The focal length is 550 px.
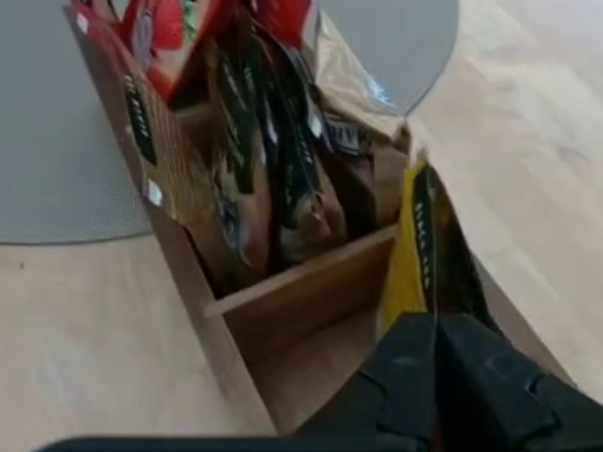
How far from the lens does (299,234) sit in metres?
0.155

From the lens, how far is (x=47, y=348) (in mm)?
202

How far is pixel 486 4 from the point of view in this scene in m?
0.310

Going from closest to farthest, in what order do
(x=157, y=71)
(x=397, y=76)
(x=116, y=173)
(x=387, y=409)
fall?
(x=387, y=409), (x=157, y=71), (x=116, y=173), (x=397, y=76)

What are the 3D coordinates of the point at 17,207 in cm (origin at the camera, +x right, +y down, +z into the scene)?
(-11.5, -0.7, 24.0)

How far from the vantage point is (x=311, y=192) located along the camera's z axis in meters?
0.150

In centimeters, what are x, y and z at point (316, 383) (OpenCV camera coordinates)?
(0.6, 5.3, 18.4)

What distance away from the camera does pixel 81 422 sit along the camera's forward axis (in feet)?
0.607

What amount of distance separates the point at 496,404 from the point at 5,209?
229 mm

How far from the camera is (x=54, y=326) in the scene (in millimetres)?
206

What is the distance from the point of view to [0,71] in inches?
11.58

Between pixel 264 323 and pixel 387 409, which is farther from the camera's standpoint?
pixel 264 323

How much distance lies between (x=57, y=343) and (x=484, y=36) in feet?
0.836

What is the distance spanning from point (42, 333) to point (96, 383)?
3.0 cm

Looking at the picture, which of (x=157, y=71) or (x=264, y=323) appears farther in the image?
(x=157, y=71)

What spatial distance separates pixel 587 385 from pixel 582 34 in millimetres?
210

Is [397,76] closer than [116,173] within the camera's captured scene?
No

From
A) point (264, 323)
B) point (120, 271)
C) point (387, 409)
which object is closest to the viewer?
point (387, 409)

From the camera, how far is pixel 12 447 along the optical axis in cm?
18.2

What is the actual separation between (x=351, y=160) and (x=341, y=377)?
77 millimetres

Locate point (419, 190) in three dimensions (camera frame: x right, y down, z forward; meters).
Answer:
(0.028, -0.008, 0.125)

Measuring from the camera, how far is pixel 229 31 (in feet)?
0.558

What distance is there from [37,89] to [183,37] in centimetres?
14.1
